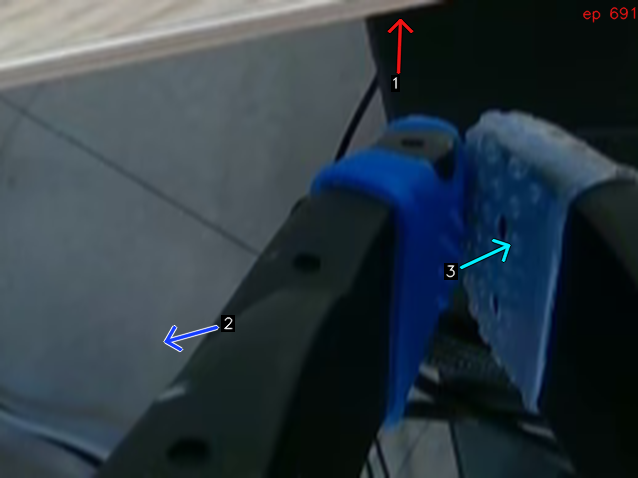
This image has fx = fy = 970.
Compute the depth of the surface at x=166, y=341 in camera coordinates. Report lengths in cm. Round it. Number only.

90

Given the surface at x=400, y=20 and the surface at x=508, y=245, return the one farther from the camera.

surface at x=400, y=20

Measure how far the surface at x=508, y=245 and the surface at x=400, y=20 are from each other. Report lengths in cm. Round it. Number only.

28

